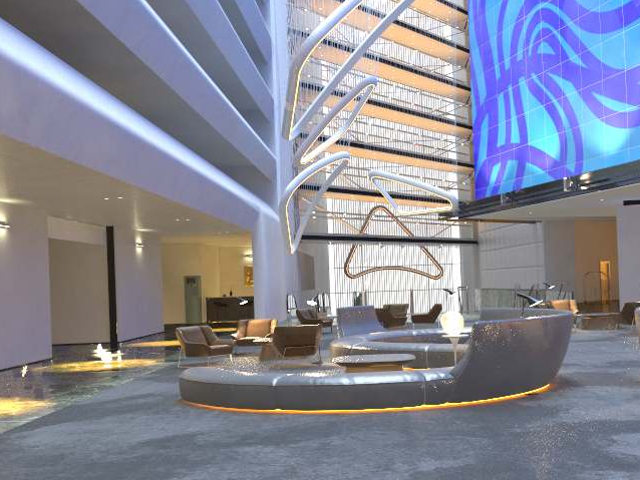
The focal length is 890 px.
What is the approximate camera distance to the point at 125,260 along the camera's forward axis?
90.1ft

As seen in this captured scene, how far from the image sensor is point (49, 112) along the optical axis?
39.3 ft

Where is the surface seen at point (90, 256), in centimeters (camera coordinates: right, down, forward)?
(-674, 48, 2658)

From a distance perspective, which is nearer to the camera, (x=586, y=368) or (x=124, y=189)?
(x=586, y=368)

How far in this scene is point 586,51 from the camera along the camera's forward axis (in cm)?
3113

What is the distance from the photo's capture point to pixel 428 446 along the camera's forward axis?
790 centimetres

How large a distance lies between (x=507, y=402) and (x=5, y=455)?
554cm

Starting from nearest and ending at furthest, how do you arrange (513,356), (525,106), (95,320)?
(513,356) → (95,320) → (525,106)

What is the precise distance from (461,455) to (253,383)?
3701 millimetres

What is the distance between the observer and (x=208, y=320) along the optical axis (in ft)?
127

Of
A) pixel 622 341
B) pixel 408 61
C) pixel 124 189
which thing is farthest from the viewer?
pixel 408 61

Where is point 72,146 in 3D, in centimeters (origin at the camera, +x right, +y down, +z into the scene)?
(-359, -135, 1319)

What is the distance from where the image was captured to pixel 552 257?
44.9 metres

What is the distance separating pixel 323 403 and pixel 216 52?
69.6 feet

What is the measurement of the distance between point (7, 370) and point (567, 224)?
3292 centimetres

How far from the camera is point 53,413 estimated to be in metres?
11.3

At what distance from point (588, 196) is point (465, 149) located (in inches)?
1094

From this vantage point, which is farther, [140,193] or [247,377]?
[140,193]

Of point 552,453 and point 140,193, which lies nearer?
point 552,453

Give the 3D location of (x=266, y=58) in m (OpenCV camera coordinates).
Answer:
(-2.27, -7.74, 38.41)

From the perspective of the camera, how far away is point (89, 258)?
87.2 ft

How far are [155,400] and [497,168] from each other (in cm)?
2864

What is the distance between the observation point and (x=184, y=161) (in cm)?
1957
